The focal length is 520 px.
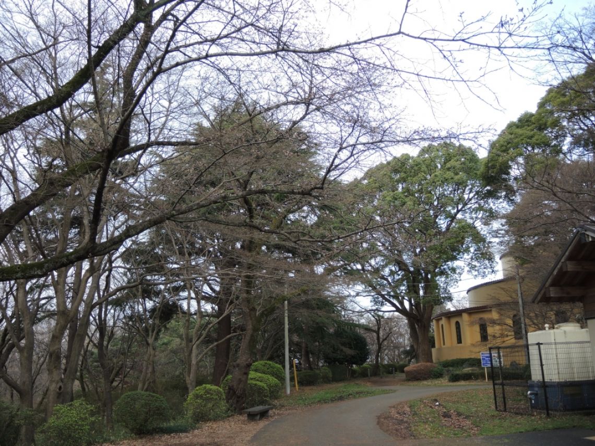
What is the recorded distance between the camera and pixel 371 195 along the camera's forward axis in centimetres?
897

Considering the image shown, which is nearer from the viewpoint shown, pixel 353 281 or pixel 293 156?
pixel 293 156

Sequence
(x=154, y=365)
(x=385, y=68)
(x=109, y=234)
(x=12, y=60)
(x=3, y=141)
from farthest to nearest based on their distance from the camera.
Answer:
(x=154, y=365), (x=109, y=234), (x=3, y=141), (x=12, y=60), (x=385, y=68)

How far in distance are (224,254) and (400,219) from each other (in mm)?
9077

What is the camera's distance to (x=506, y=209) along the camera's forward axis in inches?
1145

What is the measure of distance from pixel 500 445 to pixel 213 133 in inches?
279

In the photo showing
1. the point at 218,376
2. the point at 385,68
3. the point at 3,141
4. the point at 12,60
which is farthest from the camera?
the point at 218,376

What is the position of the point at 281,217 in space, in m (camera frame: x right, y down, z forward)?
(-0.40, -0.14, 12.59)

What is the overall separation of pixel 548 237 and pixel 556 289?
30.9 ft

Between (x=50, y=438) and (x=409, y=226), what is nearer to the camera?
(x=409, y=226)

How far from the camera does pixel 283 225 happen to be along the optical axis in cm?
1462

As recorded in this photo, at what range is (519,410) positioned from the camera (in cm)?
1254

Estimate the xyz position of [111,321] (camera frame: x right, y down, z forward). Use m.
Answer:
(-10.13, 5.37, 28.33)

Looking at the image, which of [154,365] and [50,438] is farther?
[154,365]

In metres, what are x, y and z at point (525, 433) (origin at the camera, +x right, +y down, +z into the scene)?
(4.27, 3.94, 9.75)

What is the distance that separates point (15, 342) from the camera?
15.6m

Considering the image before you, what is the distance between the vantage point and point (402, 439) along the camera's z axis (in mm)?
10703

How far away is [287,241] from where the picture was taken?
32.9 ft

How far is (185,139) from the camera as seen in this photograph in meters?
8.82

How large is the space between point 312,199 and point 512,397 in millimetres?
8770

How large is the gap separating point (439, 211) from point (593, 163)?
10.3m

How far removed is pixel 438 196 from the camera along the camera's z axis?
30203mm

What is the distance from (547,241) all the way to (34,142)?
18765 mm
